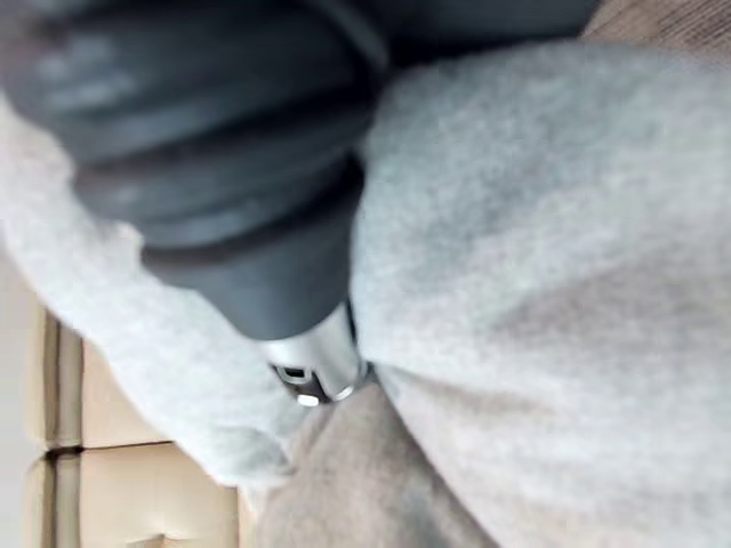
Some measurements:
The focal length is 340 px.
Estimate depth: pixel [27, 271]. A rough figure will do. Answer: 7 cm
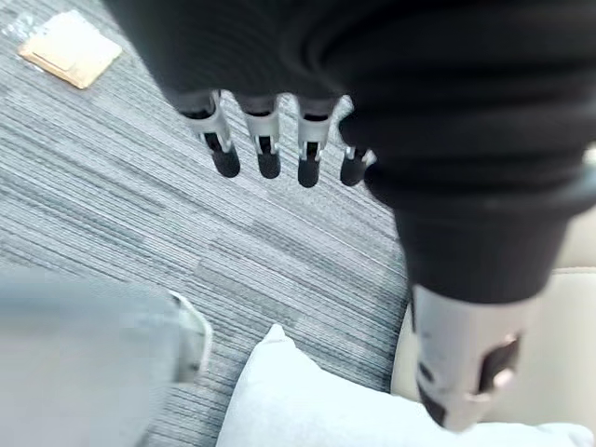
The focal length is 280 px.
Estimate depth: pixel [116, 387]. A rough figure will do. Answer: 17 cm
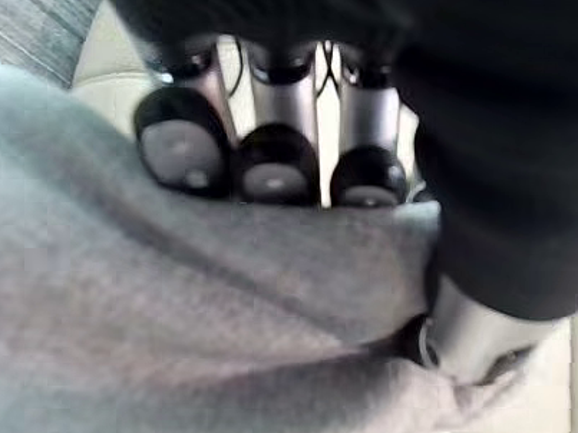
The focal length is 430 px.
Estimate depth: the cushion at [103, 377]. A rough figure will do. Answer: 10 cm
